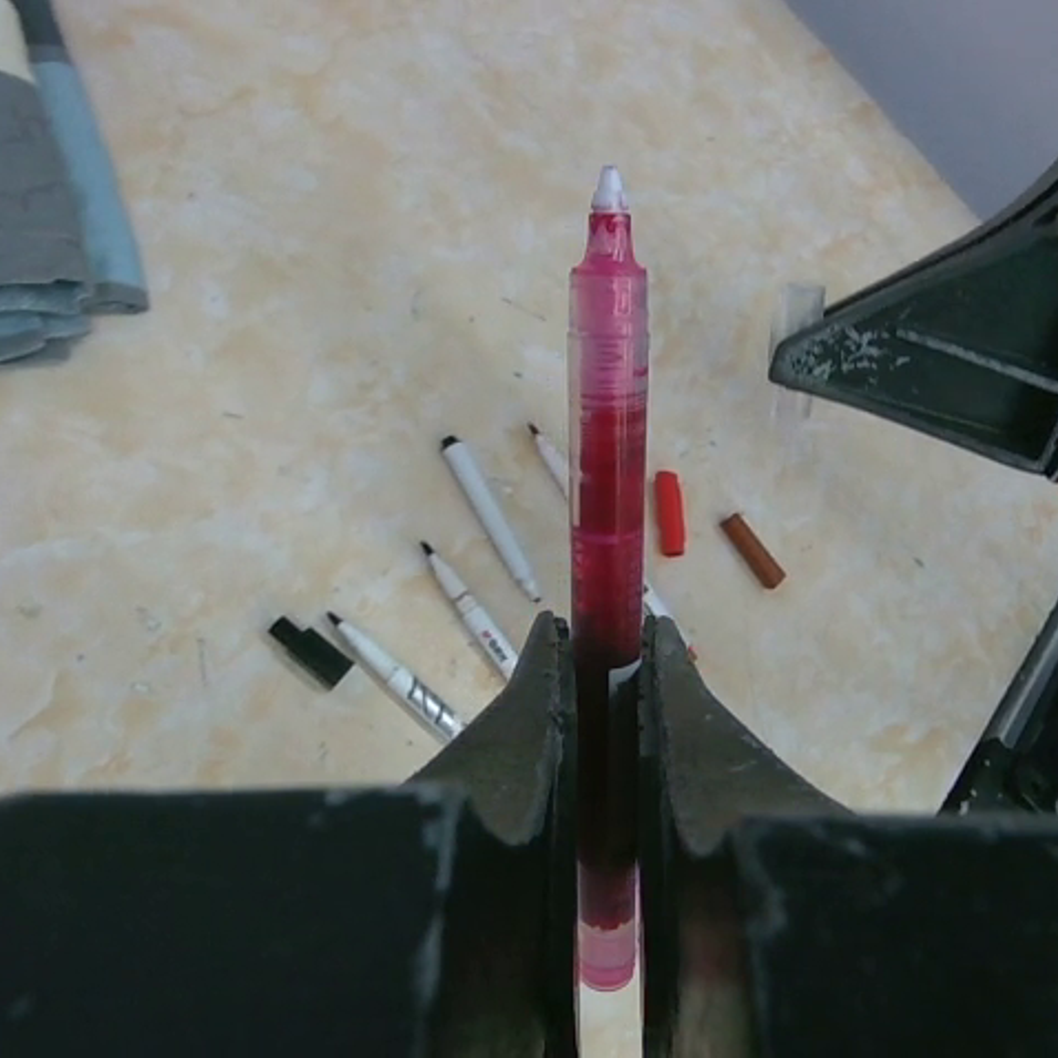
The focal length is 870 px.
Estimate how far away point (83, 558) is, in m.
0.317
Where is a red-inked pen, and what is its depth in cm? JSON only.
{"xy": [607, 282], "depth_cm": 9.3}
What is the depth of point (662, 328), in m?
0.472
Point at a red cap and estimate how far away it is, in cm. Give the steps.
Position in the image: (667, 483)
Endpoints: (666, 471), (674, 557)
Span in the image = √((674 - 666)² + (557 - 471)²) = 86 px
Physical span ≈ 4.3 cm
Depth = focal length × physical span / span in the image = 870 × 4.3 / 86 = 43.5 cm
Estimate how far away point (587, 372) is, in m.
0.098
